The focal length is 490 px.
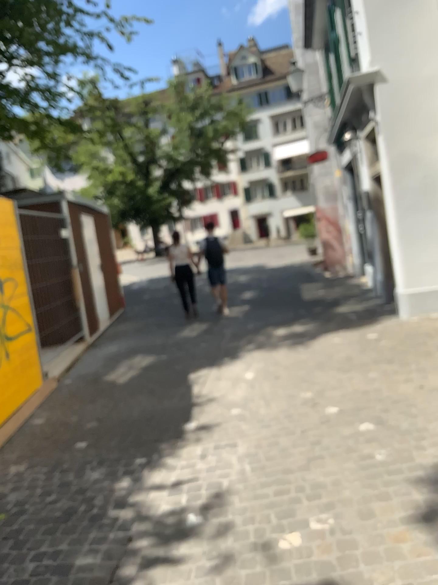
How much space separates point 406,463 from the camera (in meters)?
2.66

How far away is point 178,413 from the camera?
430 cm

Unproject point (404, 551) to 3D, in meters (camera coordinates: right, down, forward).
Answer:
(0.75, 1.06, 2.02)

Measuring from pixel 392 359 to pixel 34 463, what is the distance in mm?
3130

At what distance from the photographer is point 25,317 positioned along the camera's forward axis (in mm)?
4992

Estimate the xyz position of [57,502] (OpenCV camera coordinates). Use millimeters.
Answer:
(-1002, 1302, 3031)

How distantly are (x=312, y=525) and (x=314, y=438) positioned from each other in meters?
0.93

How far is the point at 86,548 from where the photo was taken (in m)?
2.54

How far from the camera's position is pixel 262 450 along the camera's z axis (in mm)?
3240

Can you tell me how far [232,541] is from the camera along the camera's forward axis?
2344mm

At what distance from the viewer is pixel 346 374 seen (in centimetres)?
433

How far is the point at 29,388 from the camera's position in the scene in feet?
16.3

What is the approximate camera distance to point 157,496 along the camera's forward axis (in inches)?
115

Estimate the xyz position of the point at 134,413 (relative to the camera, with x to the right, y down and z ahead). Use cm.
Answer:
(-77, 111, 446)

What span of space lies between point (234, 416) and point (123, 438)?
91cm

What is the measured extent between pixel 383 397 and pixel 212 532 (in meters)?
1.77
